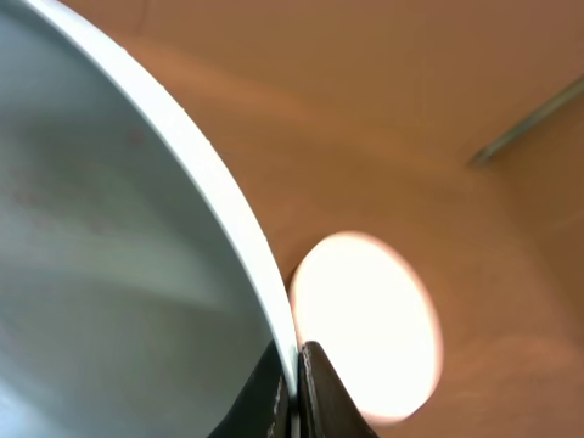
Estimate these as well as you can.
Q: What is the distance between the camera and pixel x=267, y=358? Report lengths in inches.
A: I'd say 3.2 inches.
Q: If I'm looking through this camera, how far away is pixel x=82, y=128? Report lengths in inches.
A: I'd say 4.2 inches.
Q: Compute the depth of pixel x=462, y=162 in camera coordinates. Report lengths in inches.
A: Roughly 29.8 inches.
